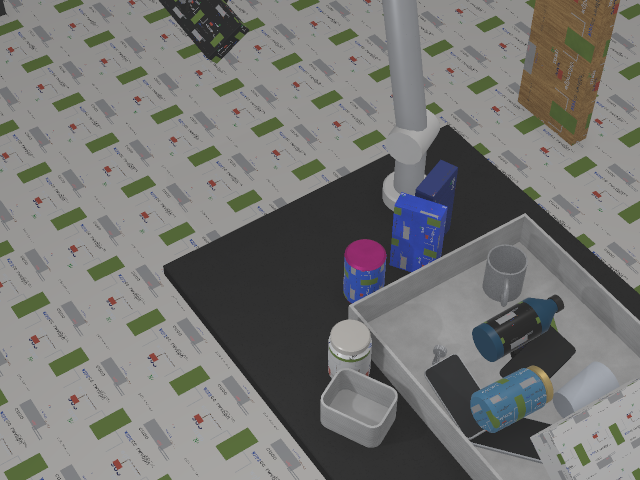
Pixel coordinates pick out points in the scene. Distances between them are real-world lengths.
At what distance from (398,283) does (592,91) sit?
4.435 feet

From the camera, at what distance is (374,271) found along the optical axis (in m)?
2.00

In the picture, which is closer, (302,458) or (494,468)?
(494,468)

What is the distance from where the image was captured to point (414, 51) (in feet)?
6.46

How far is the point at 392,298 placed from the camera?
203.9 centimetres

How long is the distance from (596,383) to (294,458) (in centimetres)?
90.3

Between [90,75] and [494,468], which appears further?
[90,75]

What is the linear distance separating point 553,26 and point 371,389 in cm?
153.8

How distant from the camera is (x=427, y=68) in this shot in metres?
3.48

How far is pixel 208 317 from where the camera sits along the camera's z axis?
205.4 centimetres

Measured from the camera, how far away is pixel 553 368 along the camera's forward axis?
1.94 meters

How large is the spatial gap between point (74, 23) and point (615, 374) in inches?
89.81

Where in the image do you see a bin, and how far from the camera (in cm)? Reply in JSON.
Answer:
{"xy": [358, 407], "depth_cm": 192.5}

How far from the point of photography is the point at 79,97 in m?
3.38

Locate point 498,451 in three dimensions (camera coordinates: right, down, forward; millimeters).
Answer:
(292, 347, 1865)

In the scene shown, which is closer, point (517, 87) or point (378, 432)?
point (378, 432)

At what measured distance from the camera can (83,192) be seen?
10.239 feet

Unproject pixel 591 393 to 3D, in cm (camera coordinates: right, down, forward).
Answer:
(44.6, 25.2, 186.9)

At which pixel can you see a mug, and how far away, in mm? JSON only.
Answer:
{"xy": [505, 273], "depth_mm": 2022}
